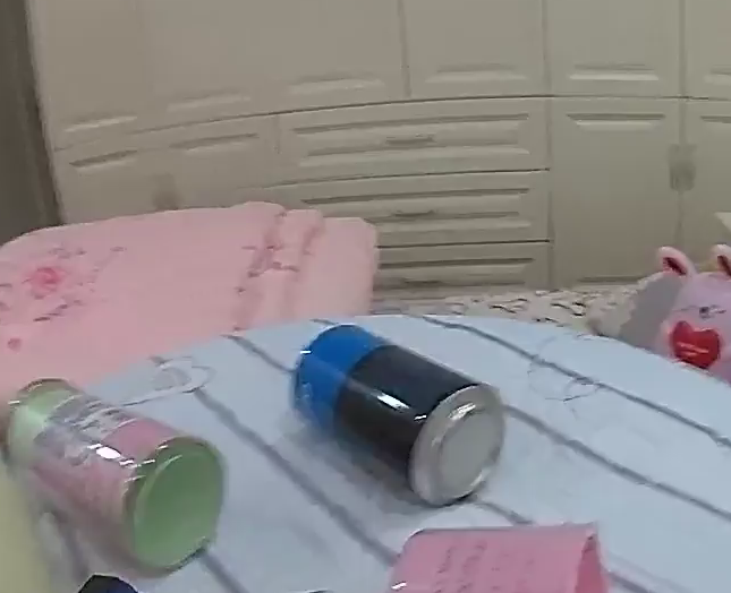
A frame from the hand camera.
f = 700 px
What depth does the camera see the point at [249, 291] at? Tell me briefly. 4.0ft or so.
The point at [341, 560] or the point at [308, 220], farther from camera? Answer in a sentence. That would be the point at [308, 220].
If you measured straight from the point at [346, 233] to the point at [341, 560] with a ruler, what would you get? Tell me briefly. Around 4.4ft, point to point.
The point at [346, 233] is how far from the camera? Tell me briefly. Depth: 5.4ft.
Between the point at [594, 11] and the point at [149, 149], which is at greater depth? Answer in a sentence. The point at [149, 149] is the farther one.
